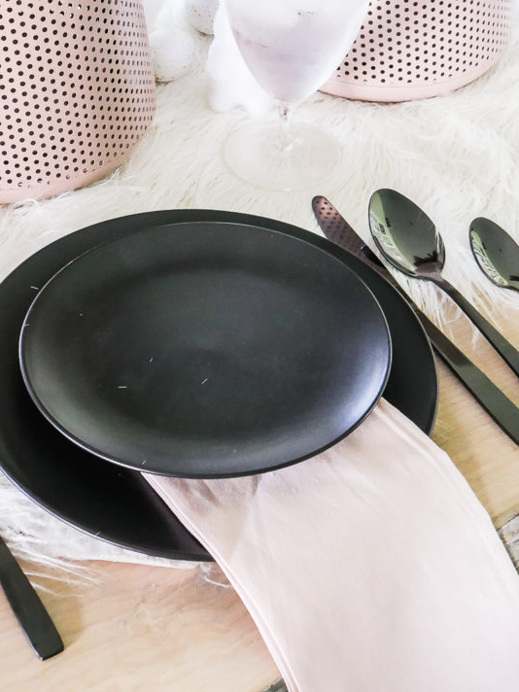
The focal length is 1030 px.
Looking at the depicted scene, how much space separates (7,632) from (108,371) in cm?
12

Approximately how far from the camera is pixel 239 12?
573 mm

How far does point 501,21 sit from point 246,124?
0.63 feet

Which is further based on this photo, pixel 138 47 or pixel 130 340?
pixel 138 47

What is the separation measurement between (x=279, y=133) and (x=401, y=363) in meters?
0.23

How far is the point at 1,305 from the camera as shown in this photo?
51cm

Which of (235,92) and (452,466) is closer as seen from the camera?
(452,466)

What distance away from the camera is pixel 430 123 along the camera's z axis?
0.70 meters

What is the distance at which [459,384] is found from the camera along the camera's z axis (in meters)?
0.55

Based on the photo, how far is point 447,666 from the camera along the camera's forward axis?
46 cm

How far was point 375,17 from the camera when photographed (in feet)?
2.15

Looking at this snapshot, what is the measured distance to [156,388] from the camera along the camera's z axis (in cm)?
47

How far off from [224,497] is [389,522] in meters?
0.07

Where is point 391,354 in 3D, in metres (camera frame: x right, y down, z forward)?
(0.06, 0.00, 0.49)

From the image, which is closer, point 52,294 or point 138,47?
point 52,294

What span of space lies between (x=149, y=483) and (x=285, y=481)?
0.20 feet

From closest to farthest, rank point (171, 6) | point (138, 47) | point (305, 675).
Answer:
point (305, 675) → point (138, 47) → point (171, 6)

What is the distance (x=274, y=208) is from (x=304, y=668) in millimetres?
294

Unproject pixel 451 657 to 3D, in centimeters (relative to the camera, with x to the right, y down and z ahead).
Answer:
(8, 13, 46)

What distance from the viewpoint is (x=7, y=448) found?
0.45m

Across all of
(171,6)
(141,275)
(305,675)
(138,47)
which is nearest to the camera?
(305,675)

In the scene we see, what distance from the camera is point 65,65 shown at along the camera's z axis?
0.56 m

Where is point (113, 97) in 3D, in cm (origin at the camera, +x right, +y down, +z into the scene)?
(-9, -15, 60)
